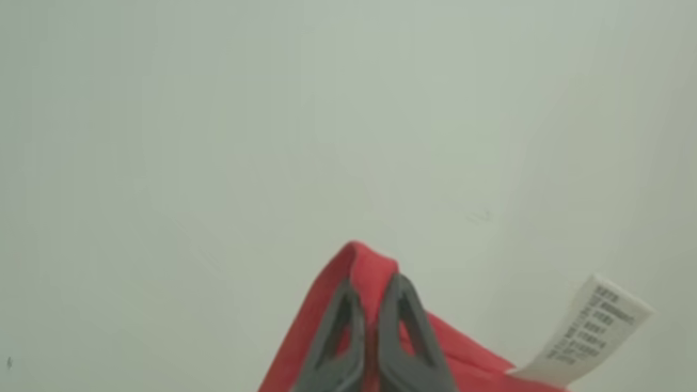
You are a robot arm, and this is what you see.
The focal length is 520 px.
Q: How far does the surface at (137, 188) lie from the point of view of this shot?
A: 0.487 m.
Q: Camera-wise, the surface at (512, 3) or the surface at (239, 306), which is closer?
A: The surface at (239, 306).
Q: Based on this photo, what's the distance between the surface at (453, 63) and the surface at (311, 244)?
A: 0.263 m.
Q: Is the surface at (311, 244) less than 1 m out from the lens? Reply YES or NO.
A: YES.
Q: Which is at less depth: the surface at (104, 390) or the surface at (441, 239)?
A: The surface at (104, 390).
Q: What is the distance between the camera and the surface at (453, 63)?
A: 0.618 m.
